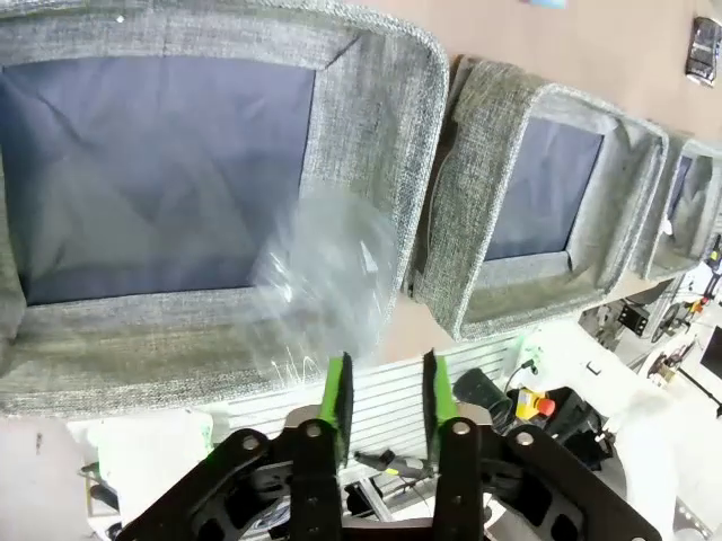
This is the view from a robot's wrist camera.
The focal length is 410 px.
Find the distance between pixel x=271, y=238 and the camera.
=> I'd say 28.8 cm.
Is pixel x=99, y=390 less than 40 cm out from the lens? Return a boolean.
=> true
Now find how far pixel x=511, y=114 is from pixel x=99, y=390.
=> Around 31.4 cm.
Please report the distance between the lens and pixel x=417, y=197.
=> That's 22.4 cm.
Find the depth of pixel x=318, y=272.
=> Around 31.1 cm.
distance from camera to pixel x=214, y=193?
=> Looks like 25.2 cm.
